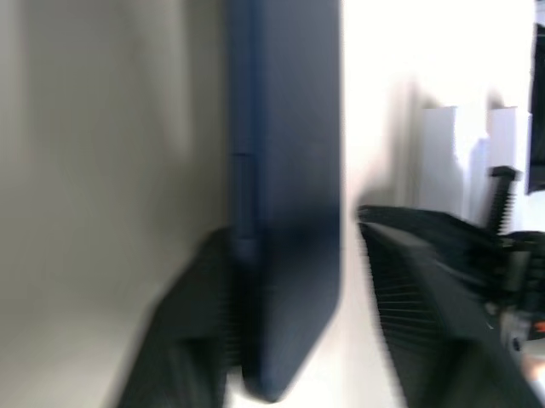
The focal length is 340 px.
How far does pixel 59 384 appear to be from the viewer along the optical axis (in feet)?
0.22

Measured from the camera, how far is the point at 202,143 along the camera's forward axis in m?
0.08

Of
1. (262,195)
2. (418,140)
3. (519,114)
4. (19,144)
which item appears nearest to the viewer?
(19,144)

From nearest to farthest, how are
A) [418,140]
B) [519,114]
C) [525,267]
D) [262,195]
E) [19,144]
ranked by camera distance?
[19,144]
[262,195]
[525,267]
[418,140]
[519,114]

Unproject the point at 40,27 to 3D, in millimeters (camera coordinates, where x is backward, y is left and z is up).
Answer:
(-61, 43, 33)

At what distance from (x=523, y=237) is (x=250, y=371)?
14.9 centimetres

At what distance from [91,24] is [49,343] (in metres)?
0.07

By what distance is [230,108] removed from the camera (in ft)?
0.27

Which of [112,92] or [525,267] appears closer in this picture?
[112,92]

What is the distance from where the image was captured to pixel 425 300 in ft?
0.21

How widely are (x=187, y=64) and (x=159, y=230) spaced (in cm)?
4.1

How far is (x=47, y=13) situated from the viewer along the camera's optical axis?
62 mm

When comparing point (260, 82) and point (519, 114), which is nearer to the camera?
point (260, 82)

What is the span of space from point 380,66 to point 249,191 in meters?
0.12

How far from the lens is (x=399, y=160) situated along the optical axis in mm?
185

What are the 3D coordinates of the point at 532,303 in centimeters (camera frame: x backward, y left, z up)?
(-14.7, -11.6, -4.4)

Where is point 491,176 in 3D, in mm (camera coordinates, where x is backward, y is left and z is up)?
(-220, -145, 19)

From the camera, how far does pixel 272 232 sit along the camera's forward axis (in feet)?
0.27

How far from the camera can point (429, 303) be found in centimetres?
6.4

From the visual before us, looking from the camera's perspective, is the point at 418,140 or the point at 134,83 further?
the point at 418,140

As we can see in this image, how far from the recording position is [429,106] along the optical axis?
20.9 centimetres

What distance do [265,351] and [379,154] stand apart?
11.8 centimetres

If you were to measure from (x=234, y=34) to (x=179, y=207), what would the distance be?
0.04 metres
